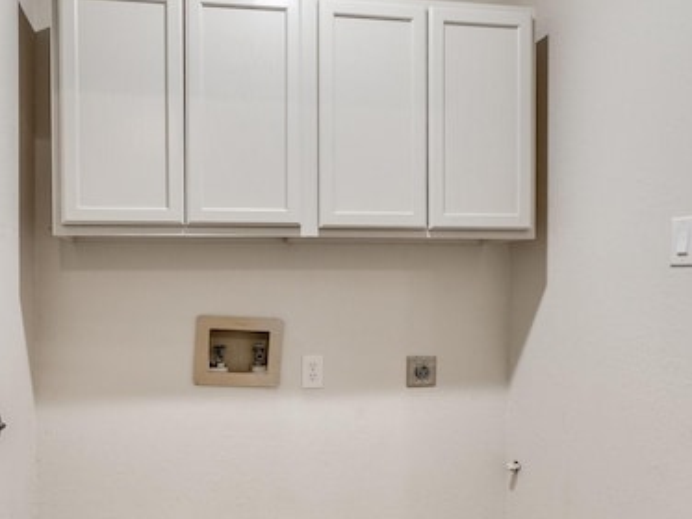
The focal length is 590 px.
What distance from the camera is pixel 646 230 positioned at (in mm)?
1745

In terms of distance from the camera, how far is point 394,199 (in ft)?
6.43

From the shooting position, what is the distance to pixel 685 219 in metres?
1.63

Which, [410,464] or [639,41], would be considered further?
[410,464]

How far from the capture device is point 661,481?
5.53ft

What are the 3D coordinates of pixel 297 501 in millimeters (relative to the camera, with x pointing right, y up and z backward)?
(-183, -891, -2123)

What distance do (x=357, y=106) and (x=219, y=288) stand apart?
0.78 metres

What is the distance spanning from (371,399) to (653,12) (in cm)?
147

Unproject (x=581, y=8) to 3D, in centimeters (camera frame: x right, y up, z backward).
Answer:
(73, 80, -203)

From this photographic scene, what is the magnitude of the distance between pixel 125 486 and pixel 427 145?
1559 mm

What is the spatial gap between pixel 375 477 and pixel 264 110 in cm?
138

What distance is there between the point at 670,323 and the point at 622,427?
353 mm

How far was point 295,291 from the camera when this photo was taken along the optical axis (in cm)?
215

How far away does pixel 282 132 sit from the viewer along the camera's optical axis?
186cm

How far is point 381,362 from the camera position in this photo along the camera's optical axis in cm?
223

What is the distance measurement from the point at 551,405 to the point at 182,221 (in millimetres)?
1390

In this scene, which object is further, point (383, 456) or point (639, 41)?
point (383, 456)

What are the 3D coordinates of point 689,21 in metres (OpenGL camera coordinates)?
(0.85, 0.60, -1.64)

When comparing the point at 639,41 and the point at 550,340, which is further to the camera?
the point at 550,340

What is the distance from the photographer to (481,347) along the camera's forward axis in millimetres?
2350

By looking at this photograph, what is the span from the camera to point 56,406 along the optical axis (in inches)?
74.6
